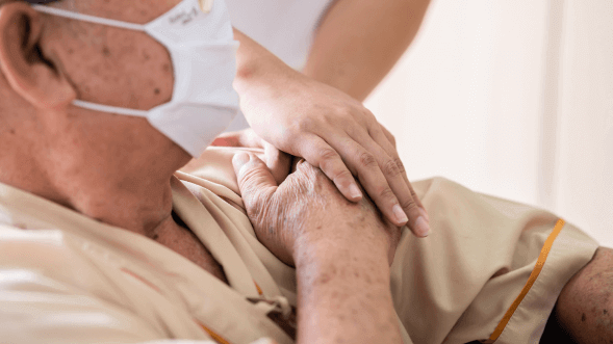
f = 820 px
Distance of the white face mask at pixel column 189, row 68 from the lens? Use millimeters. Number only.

504

